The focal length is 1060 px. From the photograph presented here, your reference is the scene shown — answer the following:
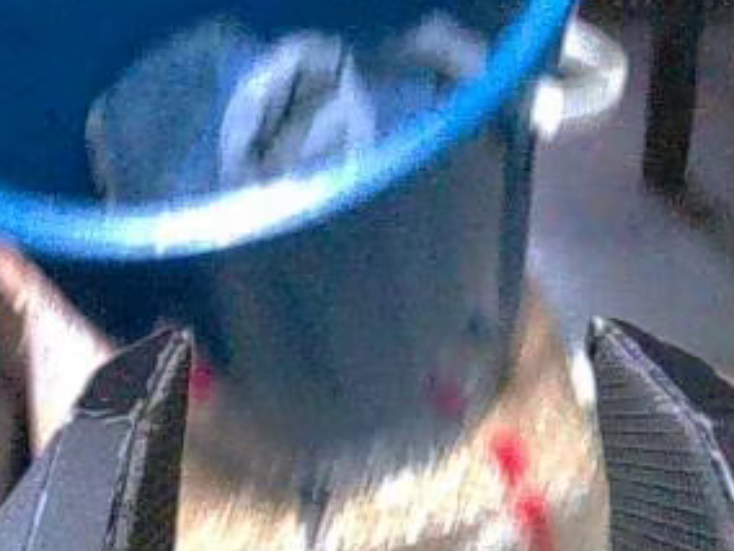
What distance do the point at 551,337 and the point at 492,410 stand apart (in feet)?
0.21

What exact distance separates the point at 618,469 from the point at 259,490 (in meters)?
0.49

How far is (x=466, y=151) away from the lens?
356mm

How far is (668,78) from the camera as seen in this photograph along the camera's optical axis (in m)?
0.82

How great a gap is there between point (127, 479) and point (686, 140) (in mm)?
862

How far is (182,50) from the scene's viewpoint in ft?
1.95

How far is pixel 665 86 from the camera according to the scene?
82.8 cm

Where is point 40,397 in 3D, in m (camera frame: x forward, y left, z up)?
(0.677, 0.216, -0.080)

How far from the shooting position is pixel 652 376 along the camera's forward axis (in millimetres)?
101

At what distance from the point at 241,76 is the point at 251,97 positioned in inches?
1.18

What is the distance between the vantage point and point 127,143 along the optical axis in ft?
1.93

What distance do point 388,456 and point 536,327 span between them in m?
0.13

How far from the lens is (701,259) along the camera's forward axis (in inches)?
35.19

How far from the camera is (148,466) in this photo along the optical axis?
0.09m

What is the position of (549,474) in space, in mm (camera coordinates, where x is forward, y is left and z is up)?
(576, -95, -105)

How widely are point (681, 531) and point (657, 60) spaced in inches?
30.38

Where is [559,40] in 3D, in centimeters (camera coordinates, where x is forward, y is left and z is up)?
(38.5, -6.8, 8.5)

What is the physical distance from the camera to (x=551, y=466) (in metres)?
0.58
